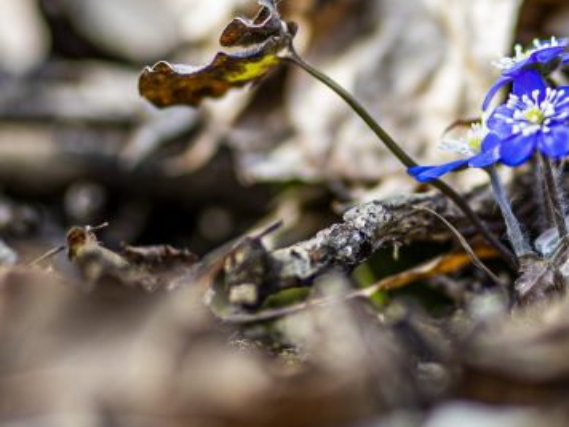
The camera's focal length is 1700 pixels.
Query: From end to end, how long is the green flower stem at pixel (400, 152) (centimetres)?
Result: 5.9 cm
Query: What distance separates the blue flower at pixel (533, 66) from the brown dry bark piece at pixel (339, 245) (centimetres)?
Result: 5.1 cm
Query: From this vantage point, how far off is the curled dry leaf at pixel (419, 50) (centimetres)?
Result: 39.9 cm
Query: In the actual world, the curled dry leaf at pixel (419, 50) is how far from the green flower stem at pixel (400, 152) (centimetres)?
Result: 7.3 cm
